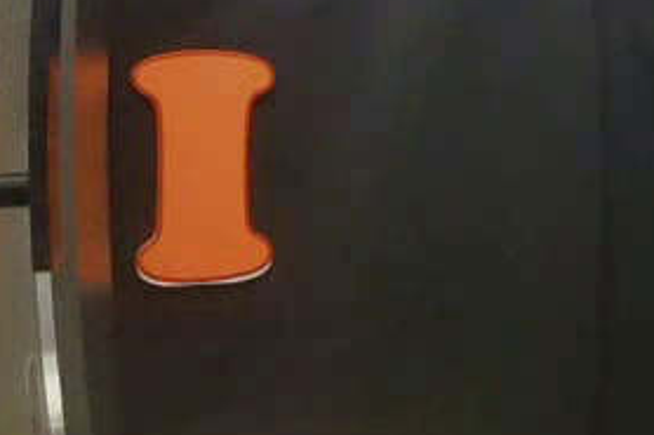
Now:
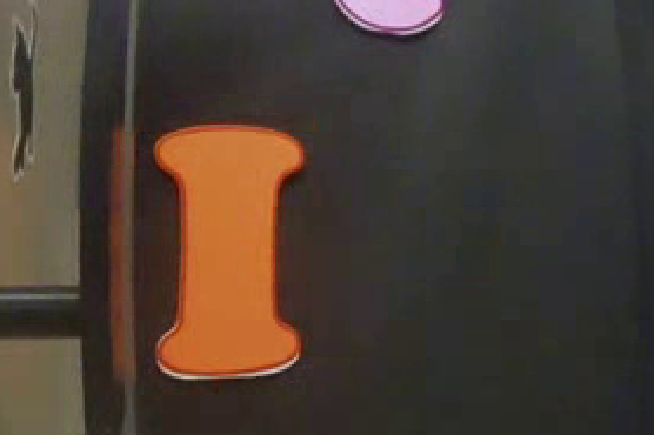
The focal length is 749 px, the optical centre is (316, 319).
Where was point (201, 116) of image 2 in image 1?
[175, 42]
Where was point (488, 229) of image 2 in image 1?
[454, 148]
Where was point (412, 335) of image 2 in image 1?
[379, 248]
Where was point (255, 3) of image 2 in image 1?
out of view
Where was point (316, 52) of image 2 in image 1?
out of view
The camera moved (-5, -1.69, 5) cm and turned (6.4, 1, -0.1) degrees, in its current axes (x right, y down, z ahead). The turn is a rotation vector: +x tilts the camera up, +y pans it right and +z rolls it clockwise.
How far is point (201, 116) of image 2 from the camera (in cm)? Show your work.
Match in image 1: (175, 42)
Lens distortion: too large to triangulate
Estimated depth ≈ 80.8 cm
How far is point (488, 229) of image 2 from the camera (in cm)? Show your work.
Match in image 1: (454, 148)
Lens distortion: too large to triangulate
Estimated depth ≈ 89.0 cm
